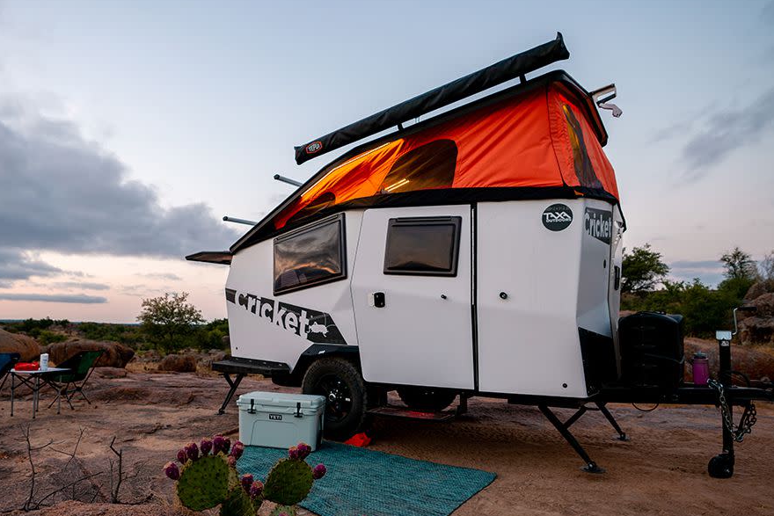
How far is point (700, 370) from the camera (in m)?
4.707
